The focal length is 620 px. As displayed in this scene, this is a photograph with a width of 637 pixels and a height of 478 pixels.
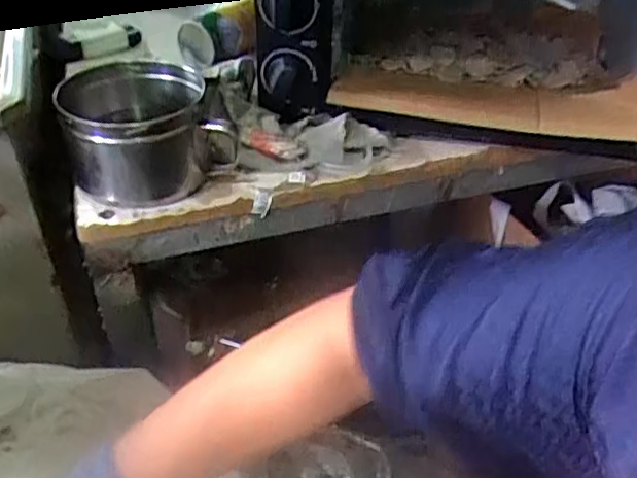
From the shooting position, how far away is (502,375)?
11.49 inches

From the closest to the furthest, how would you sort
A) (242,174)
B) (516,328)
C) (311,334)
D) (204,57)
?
(516,328)
(311,334)
(242,174)
(204,57)

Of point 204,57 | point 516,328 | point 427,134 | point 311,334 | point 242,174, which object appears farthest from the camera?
point 204,57

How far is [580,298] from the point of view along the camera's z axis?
251 millimetres

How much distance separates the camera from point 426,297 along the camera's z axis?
0.343m

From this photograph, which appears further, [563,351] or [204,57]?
[204,57]

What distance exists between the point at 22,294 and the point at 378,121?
410mm

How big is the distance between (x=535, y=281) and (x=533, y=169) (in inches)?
19.02

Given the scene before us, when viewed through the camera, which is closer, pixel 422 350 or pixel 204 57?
pixel 422 350

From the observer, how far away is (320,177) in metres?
0.643

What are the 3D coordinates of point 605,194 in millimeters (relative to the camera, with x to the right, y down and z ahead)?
(599, -93, 1294)

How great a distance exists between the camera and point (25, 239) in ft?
1.945

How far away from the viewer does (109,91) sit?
0.574 meters

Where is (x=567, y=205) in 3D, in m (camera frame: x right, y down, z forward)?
(0.542, -0.073, 1.351)

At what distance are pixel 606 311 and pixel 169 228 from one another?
1.452 ft

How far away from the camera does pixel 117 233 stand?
57.7cm

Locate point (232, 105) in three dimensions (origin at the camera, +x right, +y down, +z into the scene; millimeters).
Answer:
(-94, -144, 673)

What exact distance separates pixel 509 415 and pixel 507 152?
469 millimetres

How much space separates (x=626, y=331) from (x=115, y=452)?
322 mm

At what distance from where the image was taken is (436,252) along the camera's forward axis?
0.364 metres

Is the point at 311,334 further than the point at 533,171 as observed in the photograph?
No

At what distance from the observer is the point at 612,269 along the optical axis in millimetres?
241

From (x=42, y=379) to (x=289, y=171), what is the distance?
32.8 cm
